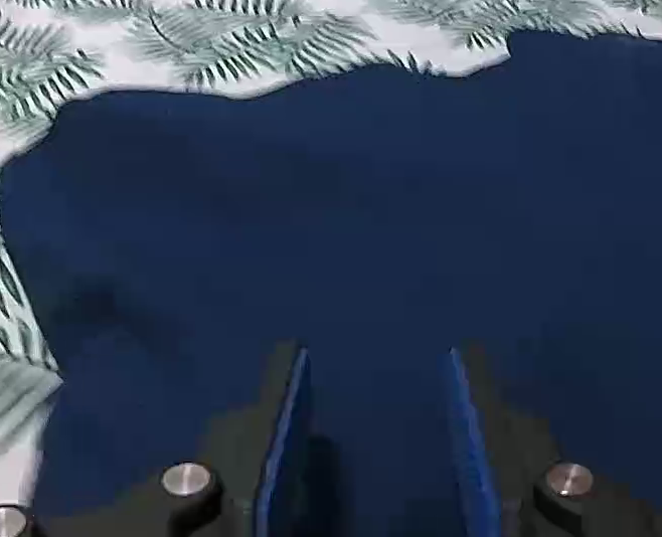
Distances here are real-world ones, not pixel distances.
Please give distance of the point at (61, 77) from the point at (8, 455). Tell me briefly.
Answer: Estimated: 31.0 centimetres.
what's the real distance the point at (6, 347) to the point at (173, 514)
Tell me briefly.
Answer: Around 20.8 centimetres, point to point.
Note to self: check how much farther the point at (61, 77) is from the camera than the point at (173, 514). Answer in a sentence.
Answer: My estimate is 34.1 centimetres.
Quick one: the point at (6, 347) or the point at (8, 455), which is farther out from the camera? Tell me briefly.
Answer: Looks like the point at (6, 347).
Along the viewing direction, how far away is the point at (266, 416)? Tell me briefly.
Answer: 9.9 centimetres, roughly.
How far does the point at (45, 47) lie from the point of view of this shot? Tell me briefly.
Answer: 45.4 centimetres or so.
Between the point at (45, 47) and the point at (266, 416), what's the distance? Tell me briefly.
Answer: About 47.0 centimetres apart.
